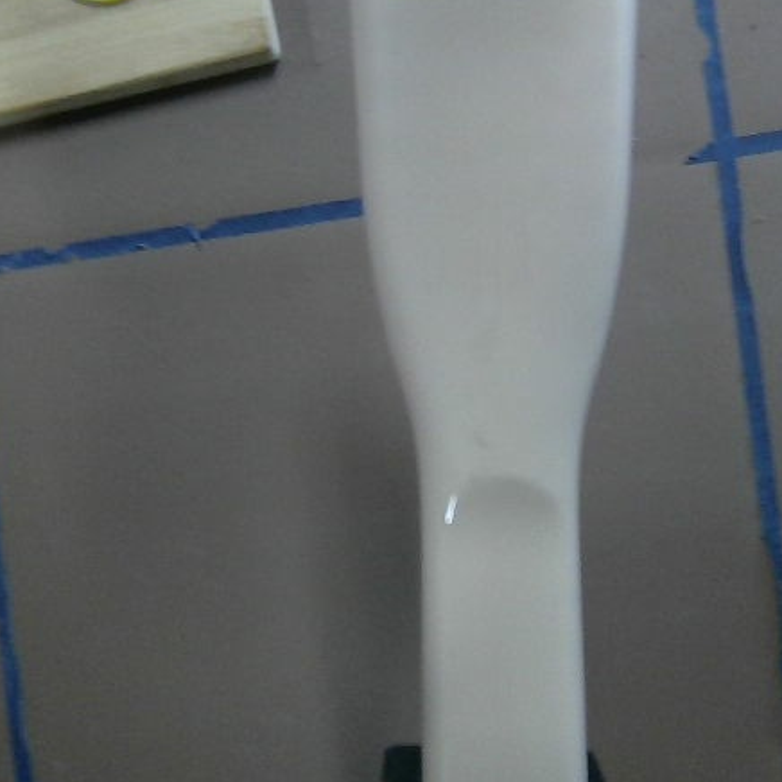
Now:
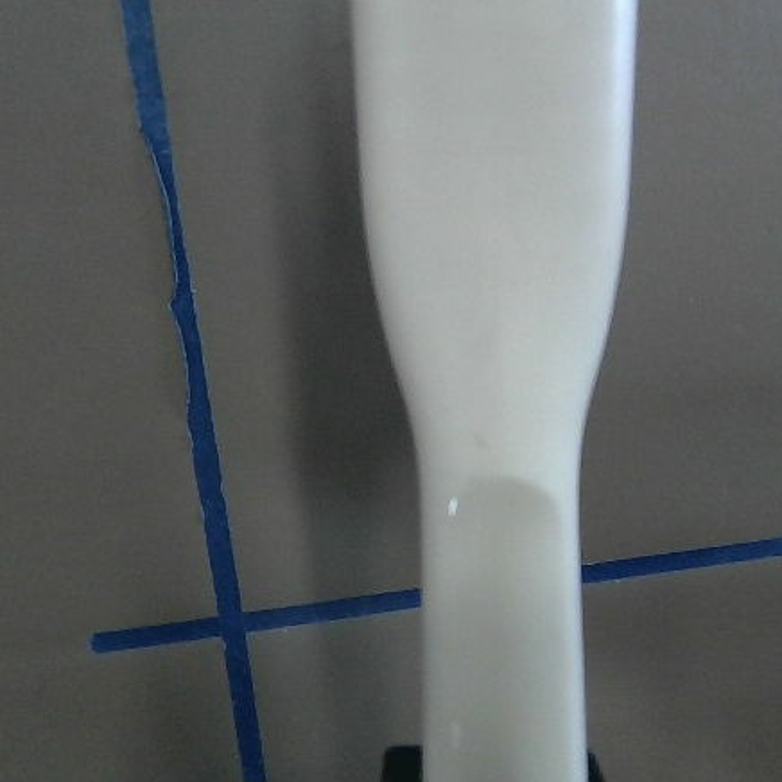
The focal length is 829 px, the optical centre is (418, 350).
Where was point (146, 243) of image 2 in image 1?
[767, 619]
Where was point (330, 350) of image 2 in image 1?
out of view
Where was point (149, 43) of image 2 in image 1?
[772, 480]
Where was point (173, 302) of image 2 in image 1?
out of view
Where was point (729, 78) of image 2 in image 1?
out of view
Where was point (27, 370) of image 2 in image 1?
[676, 718]
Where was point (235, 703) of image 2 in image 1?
out of view
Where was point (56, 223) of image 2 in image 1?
[703, 606]
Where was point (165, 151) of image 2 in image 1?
out of view
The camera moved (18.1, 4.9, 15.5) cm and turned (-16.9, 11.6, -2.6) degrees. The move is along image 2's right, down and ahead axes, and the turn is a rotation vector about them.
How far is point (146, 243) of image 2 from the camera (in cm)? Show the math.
In image 1: (767, 619)
Lens distortion: small
Without the rotation = (767, 619) rotated by (16.9, -11.6, 2.6) degrees = (564, 367)
Parallax in x = 564 − 146 = 418 px
Pixels from centre = 564 − 418 = 146 px
Depth = (focal length × move right − pixels from centre × move ahead) / parallax = (829 × 18.1 − 146 × 15.5) / 418 = (15004.9 − 2263) / 418 = 12741.9 / 418 = 30.5 cm
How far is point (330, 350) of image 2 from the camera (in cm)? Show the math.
In image 1: out of view, so can't triangulate
Depth ≈ 32.6 cm
